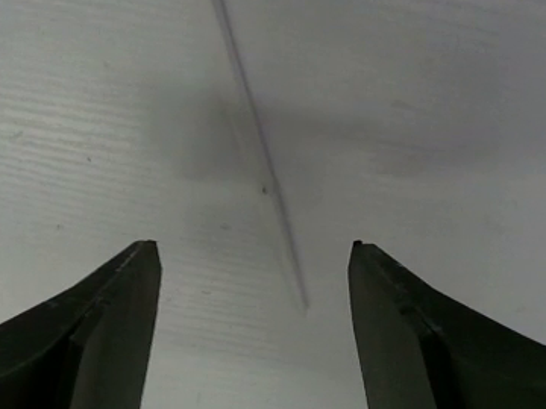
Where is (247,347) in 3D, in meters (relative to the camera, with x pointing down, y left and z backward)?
(0.048, 0.009, -0.204)

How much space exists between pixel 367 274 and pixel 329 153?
0.052 m

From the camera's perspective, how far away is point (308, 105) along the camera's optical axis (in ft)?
0.515

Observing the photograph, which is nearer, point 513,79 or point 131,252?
point 131,252

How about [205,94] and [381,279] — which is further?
[205,94]

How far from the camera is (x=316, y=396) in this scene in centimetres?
21.9

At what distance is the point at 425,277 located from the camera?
19.1cm

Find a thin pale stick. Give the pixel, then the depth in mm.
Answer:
[234, 84], 152 mm

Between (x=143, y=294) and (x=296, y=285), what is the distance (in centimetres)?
7.1

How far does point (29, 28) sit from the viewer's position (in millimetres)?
141

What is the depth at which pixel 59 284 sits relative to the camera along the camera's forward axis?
0.606 ft

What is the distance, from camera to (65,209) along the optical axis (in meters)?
0.170

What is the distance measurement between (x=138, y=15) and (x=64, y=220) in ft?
0.214

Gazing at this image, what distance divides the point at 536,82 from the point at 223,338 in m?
0.123

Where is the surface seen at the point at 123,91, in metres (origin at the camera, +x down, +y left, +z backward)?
(-0.029, 0.039, -0.152)

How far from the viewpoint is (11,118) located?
0.505ft

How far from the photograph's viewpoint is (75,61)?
5.77 inches
